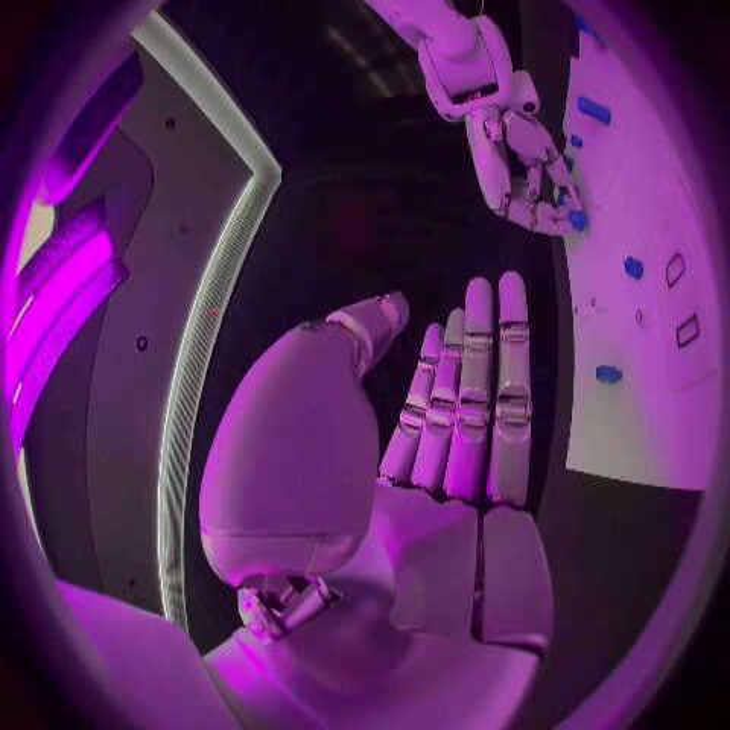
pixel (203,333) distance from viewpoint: 40.4 inches
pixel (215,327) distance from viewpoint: 42.8 inches
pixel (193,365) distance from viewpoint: 39.0 inches
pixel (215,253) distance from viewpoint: 40.4 inches
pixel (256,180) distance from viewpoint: 45.0 inches
